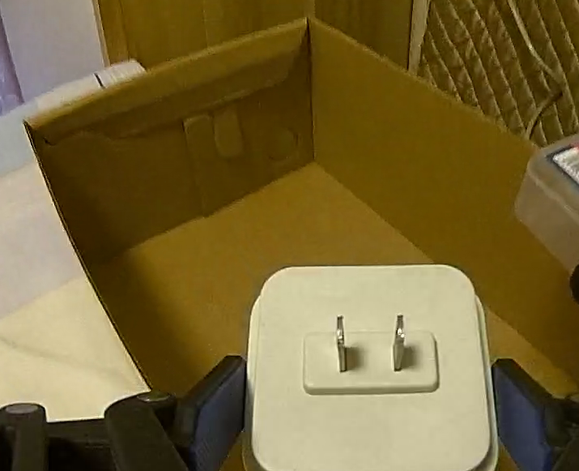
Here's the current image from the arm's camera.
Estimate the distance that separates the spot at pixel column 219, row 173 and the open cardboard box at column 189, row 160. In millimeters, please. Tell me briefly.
Best guess: 29 mm.
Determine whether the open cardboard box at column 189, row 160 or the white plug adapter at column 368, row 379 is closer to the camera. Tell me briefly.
The nearer one is the white plug adapter.
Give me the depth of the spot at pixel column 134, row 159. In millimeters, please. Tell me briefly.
Depth: 393 mm.
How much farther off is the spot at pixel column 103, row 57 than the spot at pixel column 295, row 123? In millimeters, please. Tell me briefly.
Roughly 205 mm farther from the camera.
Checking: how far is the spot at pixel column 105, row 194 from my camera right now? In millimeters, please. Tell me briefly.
It's 396 mm away.
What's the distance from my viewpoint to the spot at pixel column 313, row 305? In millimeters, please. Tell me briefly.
The depth is 145 mm.
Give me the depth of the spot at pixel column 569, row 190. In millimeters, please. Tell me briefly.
It's roughly 190 mm from the lens.
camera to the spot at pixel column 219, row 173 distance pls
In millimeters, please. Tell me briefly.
The depth is 439 mm.
